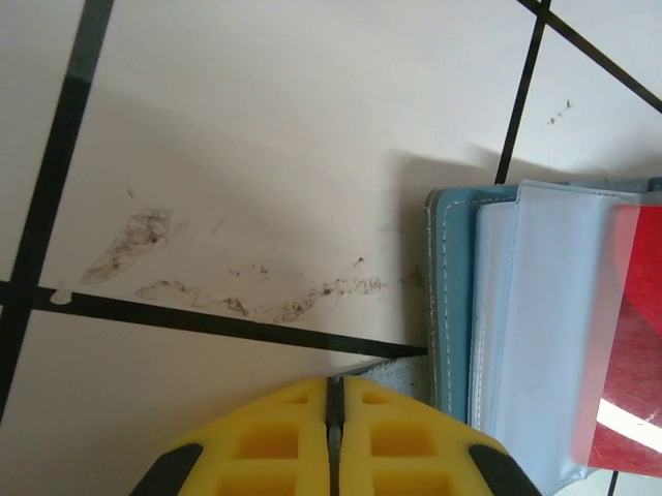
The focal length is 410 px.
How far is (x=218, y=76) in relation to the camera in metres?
0.077

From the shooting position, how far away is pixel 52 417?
71 mm

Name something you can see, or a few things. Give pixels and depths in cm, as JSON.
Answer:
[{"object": "red card", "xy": [626, 341], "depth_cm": 11.7}]

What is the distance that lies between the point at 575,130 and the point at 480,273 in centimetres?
6.9

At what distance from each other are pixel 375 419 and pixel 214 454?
0.027m

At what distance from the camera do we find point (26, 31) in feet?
0.209

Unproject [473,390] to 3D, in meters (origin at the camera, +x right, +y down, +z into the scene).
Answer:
(0.033, 0.032, 0.093)

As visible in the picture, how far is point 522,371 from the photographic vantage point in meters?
0.101

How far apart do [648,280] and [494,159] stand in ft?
0.182

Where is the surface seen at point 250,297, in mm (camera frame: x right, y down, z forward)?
(-16, 10, 85)

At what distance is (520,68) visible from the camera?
4.41 inches

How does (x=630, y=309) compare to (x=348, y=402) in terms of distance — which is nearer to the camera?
(x=348, y=402)

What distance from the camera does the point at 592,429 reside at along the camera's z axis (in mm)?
124

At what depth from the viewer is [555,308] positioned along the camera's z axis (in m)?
0.105

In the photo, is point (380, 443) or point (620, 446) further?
point (620, 446)

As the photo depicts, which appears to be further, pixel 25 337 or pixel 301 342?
pixel 301 342

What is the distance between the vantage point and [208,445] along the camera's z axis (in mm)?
63
